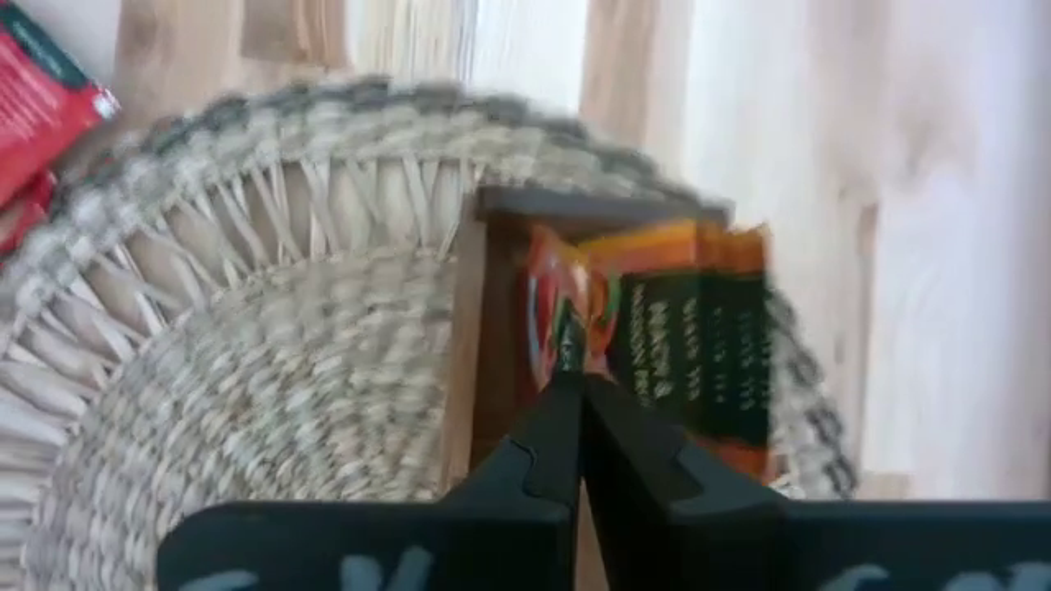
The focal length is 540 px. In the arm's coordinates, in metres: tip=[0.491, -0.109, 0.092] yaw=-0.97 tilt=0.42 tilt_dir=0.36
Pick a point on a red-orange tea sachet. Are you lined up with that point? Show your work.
Red-orange tea sachet: pixel (665, 335)
Where the gripper would land: (529, 361)
Error right in the picture ≈ 0.027 m
Error up in the picture ≈ 0.012 m
Picture right, in the arm's axes = (cos(yaw), sin(yaw)) = (cos(-0.97), sin(-0.97)) = (0.565, -0.825)
Picture up, in the arm's axes = (-sin(yaw), cos(yaw)) = (0.825, 0.565)
Move = error right * picture right + error up * picture up = 0.027 * (0.565, -0.825) + 0.012 * (0.825, 0.565) = (0.025, -0.015) m
New position = tip + move = (0.491, -0.109) + (0.025, -0.015) = (0.516, -0.124) m
Length of the move = sqrt(0.025^2 + (-0.015)^2) = 0.029 m
Lined up (within 0.02 m)? 0.029 >= 0.02, so no
